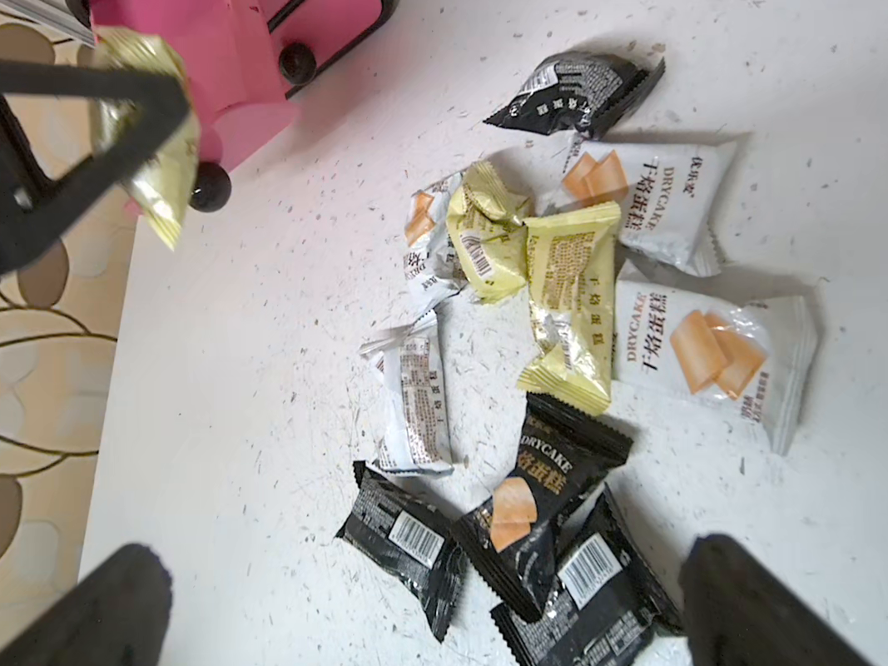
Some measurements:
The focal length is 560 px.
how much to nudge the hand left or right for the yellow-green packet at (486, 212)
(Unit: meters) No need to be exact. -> Best guess: 0.04 m right.
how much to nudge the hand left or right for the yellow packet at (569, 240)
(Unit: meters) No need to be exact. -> Best guess: 0.07 m right.
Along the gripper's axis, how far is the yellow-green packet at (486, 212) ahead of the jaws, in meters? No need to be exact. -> I'd say 0.22 m.
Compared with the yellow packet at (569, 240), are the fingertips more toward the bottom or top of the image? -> The fingertips are nearer the bottom of the image than the yellow packet at (569, 240).
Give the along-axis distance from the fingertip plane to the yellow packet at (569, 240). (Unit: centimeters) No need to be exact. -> It's 17 cm.
